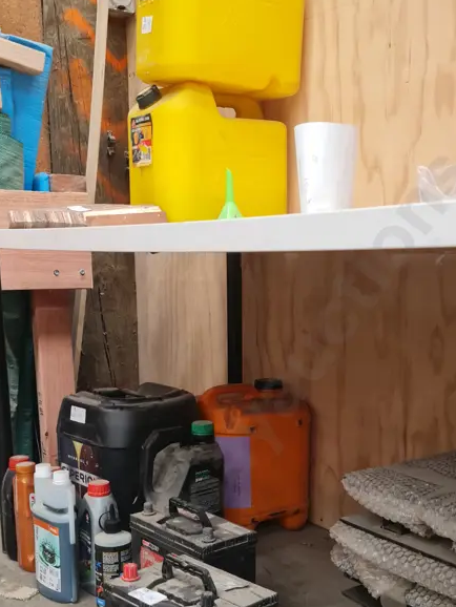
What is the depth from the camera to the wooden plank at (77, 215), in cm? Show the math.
Edge pixels: (9, 219), (163, 212)
Real size across the line of sight ≈ 28.5 cm
Size in pixels = sqrt((163 - 9)^2 + (219 - 212)^2) = 154 px
Focal length ≈ 780 px
Depth = focal length * real size / size in pixels = 780 * 28.5 / 154 = 144.4 cm
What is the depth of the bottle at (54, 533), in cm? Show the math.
Edge pixels: (50, 465), (54, 601)
Real size across the line of sight ≈ 28.6 cm
Size in pixels = sqrt((54 - 50)^2 + (601 - 465)^2) = 136 px
Depth = focal length * real size / size in pixels = 780 * 28.6 / 136 = 164.0 cm
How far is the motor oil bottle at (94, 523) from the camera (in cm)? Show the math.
Edge pixels: (94, 480), (94, 595)
Real size across the line of sight ≈ 24.7 cm
Size in pixels = 595 - 480 = 115 px
Depth = focal length * real size / size in pixels = 780 * 24.7 / 115 = 167.5 cm
